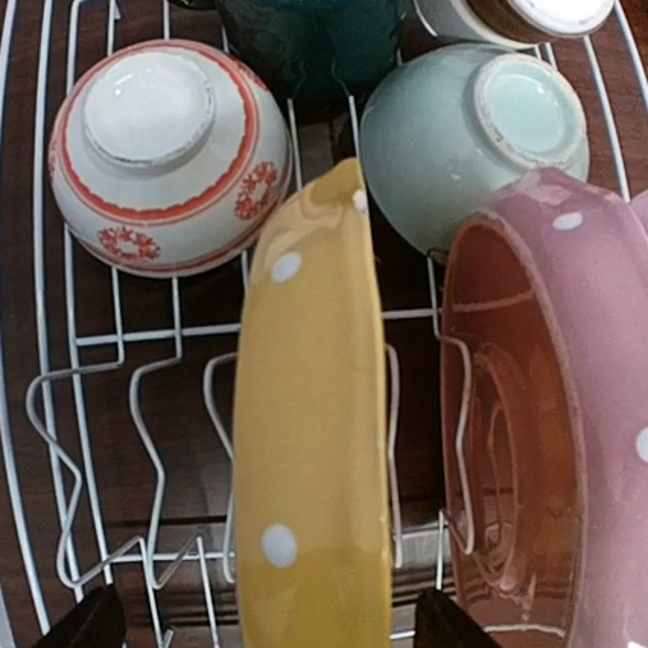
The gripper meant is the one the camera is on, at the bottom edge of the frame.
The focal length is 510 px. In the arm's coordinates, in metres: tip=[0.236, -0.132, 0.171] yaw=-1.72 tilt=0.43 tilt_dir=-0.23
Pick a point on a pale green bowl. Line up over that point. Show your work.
Pale green bowl: at (473, 116)
Going straight down, the gripper lands at: (268, 617)
Gap right in the picture ≈ 0.081 m
Gap up in the picture ≈ 0.144 m
Picture right, in the arm's axes = (cos(yaw), sin(yaw)) = (cos(-1.72), sin(-1.72)) = (-0.149, -0.989)
Picture up, in the arm's axes = (-sin(yaw), cos(yaw)) = (0.989, -0.149)
Move = gap right · picture right + gap up · picture up = 0.081 · (-0.149, -0.989) + 0.144 · (0.989, -0.149) = (0.130, -0.102) m
Goal = tip + move = (0.236, -0.132) + (0.130, -0.102) = (0.366, -0.234) m
Length of the move = √(0.130² + (-0.102)²) = 0.165 m
Lined up before the move (within 0.02 m)? 0.165 ≥ 0.02, so no
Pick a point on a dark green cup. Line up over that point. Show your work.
Dark green cup: at (318, 34)
Going straight down, the gripper lands at: (268, 617)
Gap right in the picture ≈ 0.021 m
Gap up in the picture ≈ 0.175 m
Picture right, in the arm's axes = (cos(yaw), sin(yaw)) = (cos(-1.72), sin(-1.72)) = (-0.149, -0.989)
Picture up, in the arm's axes = (-sin(yaw), cos(yaw)) = (0.989, -0.149)
Move = gap right · picture right + gap up · picture up = 0.021 · (-0.149, -0.989) + 0.175 · (0.989, -0.149) = (0.170, -0.047) m
Goal = tip + move = (0.236, -0.132) + (0.170, -0.047) = (0.406, -0.179) m
Length of the move = √(0.170² + (-0.047)²) = 0.176 m
Lined up before the move (within 0.02 m)? 0.176 ≥ 0.02, so no
